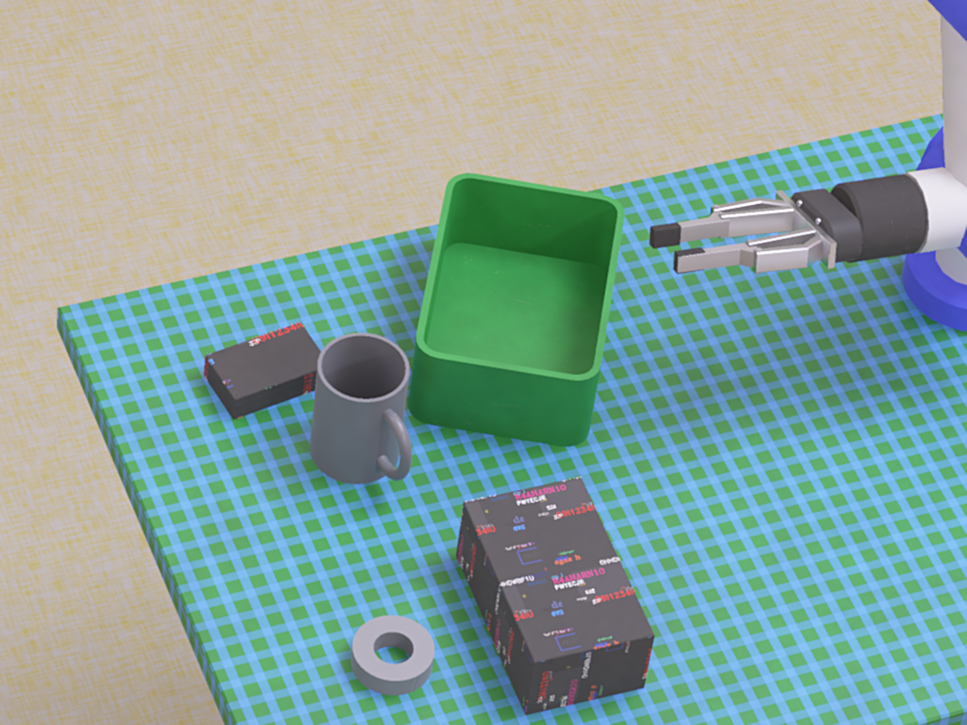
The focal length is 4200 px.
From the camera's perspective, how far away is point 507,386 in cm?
343.2

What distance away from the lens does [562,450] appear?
3.476 metres

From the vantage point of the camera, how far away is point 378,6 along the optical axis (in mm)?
4754

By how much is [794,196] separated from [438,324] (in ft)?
1.132

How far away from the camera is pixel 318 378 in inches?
132.81

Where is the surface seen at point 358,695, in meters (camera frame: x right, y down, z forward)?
(-0.098, 0.261, 3.289)

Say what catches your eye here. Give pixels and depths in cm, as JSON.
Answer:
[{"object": "box", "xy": [263, 370], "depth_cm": 346.8}, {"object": "mug", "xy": [361, 410], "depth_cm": 336.2}]

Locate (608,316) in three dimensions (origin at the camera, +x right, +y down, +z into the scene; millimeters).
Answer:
(103, -38, 3466)

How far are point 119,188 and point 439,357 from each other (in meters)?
1.180

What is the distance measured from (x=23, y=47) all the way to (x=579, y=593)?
1580 millimetres

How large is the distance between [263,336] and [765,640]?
19.41 inches

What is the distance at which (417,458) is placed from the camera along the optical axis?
345.5 cm

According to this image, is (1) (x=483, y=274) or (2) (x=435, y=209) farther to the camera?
(2) (x=435, y=209)

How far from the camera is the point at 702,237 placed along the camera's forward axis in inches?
132.62

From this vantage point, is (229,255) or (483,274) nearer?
(483,274)

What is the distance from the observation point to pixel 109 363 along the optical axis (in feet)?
11.457

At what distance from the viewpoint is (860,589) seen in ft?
11.178
